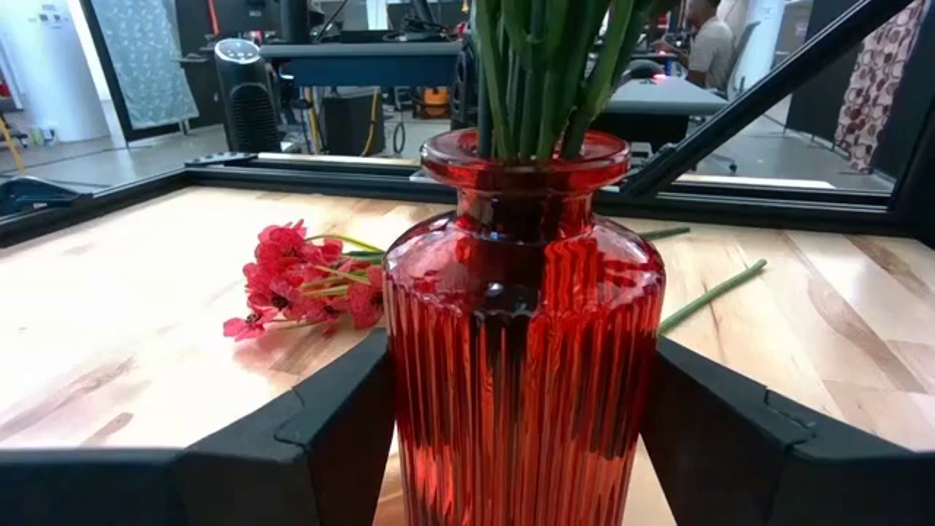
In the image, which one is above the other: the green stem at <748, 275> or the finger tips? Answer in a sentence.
In the image, the green stem at <748, 275> is above the finger tips.
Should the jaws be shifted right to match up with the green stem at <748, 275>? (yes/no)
yes
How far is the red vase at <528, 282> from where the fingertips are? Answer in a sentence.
The fingertips are 0.037 metres from the red vase.
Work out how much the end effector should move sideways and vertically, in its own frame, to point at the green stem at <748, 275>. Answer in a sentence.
You'd move 0.179 metres right and 0.060 metres down.
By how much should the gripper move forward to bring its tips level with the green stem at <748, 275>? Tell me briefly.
About 0.206 metres, forward only.
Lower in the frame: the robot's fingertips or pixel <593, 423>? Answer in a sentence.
Pixel <593, 423> is lower in the frame.
